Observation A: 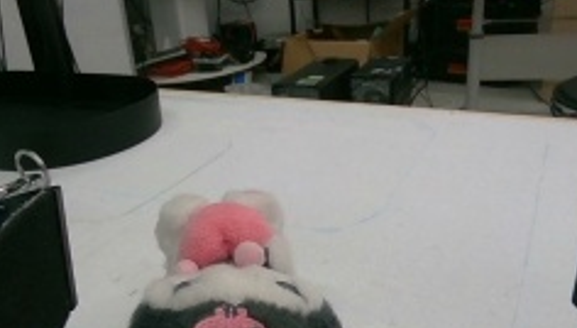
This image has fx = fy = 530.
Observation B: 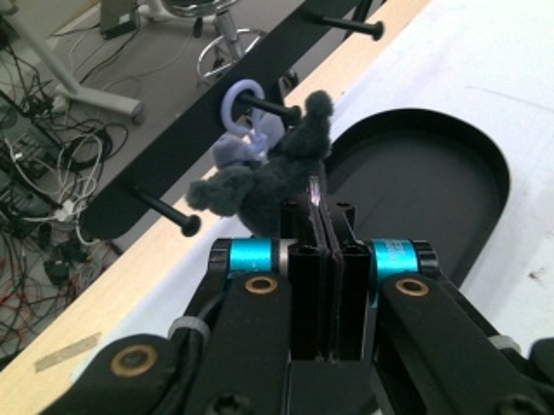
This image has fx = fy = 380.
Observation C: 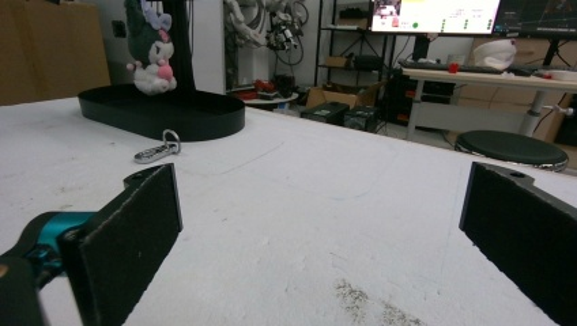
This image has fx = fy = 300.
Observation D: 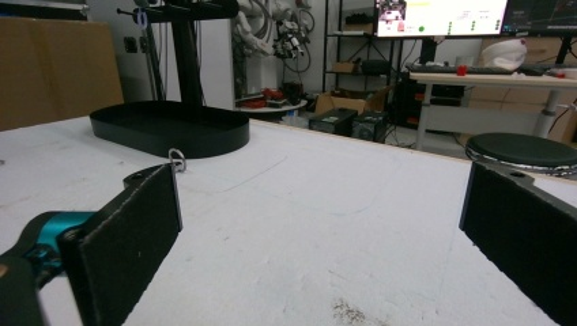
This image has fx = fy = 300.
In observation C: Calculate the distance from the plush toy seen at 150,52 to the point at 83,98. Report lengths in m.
about 0.14 meters
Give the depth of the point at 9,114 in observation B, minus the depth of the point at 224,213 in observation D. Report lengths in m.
0.99 meters
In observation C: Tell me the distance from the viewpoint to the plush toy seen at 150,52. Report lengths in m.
about 0.45 meters
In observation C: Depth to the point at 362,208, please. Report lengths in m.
about 0.25 meters
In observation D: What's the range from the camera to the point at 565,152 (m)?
about 0.89 meters
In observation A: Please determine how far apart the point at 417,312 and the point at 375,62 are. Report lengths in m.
about 1.80 meters
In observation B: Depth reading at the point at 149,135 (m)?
about 1.42 meters
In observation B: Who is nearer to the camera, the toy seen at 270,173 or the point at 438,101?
the toy seen at 270,173
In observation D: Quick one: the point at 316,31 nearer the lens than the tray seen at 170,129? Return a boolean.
false
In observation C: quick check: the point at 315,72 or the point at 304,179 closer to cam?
the point at 304,179
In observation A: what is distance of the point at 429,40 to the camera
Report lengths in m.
about 2.72 meters
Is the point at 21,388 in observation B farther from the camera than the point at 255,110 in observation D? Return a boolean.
false
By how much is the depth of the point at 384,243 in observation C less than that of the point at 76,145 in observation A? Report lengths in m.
0.16 meters
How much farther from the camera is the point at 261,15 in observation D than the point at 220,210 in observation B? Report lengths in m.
2.62 meters
